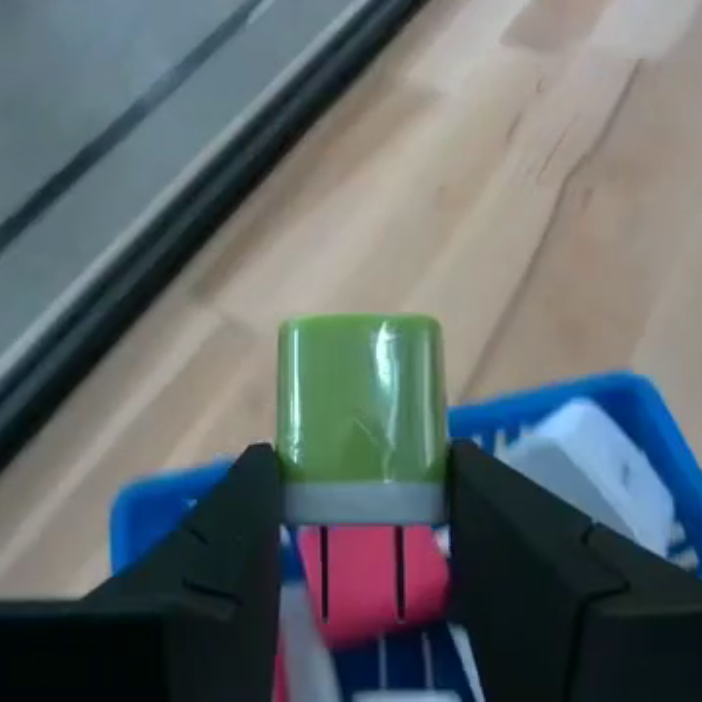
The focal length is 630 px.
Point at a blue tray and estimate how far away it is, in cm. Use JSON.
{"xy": [153, 504], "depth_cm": 16.5}
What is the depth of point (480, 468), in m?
0.093
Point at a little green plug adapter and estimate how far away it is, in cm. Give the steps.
Position in the image: (359, 389)
Endpoints: (361, 314), (361, 523)
Apparent span = 523 - 314 = 209 px
Real span ~ 3.1 cm
Depth = focal length * real span / apparent span = 630 * 3.1 / 209 = 9.3 cm
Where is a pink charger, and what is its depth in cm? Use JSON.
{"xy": [369, 603], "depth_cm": 16.2}
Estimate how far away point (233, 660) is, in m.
0.058
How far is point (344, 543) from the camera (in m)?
0.169
